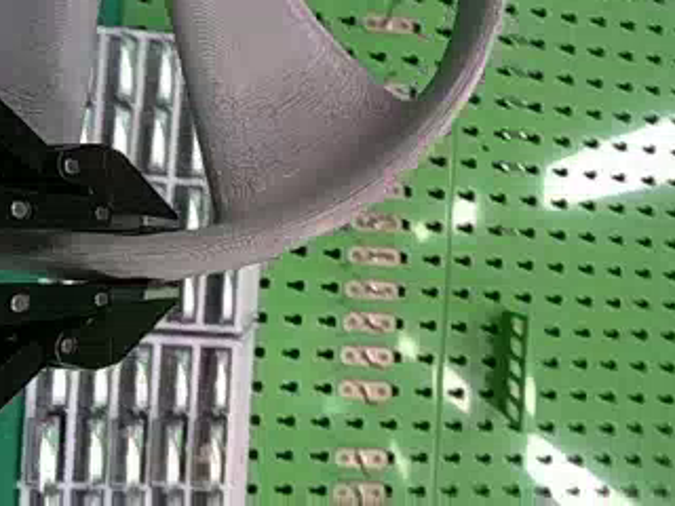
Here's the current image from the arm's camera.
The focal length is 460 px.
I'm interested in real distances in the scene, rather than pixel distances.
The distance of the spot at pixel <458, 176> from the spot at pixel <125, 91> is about 44.8 cm.
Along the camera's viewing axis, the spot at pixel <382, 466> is 65.5 cm out.
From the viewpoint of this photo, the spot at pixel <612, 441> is 67.3 cm away.
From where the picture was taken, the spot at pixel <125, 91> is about 50.1 cm away.
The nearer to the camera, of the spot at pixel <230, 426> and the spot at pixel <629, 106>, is the spot at pixel <230, 426>.
